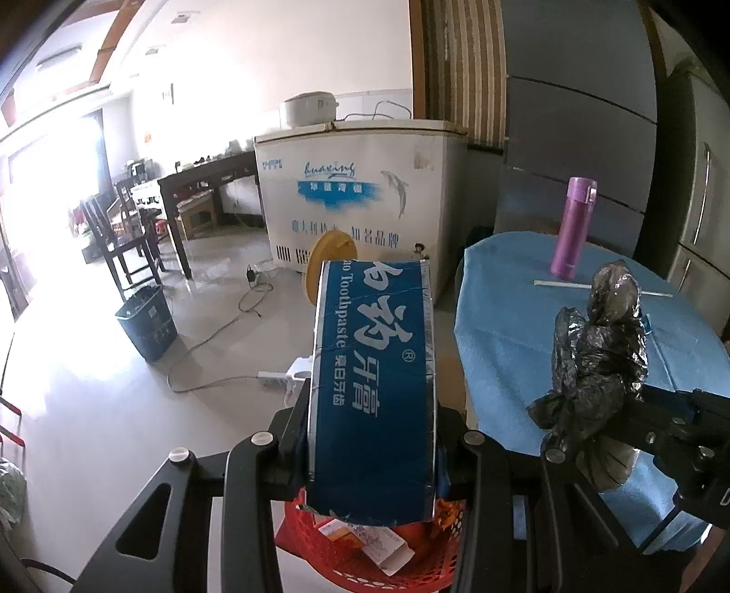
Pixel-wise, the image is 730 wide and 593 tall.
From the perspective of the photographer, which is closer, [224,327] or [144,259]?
[224,327]

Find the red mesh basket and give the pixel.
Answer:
[319,540]

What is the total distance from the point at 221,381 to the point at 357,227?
90.7 centimetres

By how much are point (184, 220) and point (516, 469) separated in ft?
10.776

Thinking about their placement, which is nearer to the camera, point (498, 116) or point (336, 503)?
point (336, 503)

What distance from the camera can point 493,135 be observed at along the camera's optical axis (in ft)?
4.291

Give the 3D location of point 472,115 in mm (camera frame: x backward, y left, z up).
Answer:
(-1309, -623, 1067)

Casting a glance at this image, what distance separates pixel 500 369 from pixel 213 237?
2880 mm

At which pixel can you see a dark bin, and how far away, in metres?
(147,322), 1.022 metres

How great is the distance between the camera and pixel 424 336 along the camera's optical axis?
9.2cm

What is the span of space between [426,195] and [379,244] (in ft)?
1.063

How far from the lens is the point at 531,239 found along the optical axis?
651 millimetres

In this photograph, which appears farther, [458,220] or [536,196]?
[458,220]

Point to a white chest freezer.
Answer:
(360, 201)

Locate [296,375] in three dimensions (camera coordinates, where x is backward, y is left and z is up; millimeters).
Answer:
(-807, 205, -236)

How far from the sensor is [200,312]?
1433mm

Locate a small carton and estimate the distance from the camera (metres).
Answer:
[365,542], 0.232 metres

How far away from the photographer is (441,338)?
1.192 metres

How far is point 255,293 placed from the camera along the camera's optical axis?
5.104 feet

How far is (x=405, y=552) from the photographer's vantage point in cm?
21.4

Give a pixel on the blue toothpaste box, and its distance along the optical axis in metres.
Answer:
(372, 379), 0.085 metres

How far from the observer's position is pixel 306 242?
1.493 metres
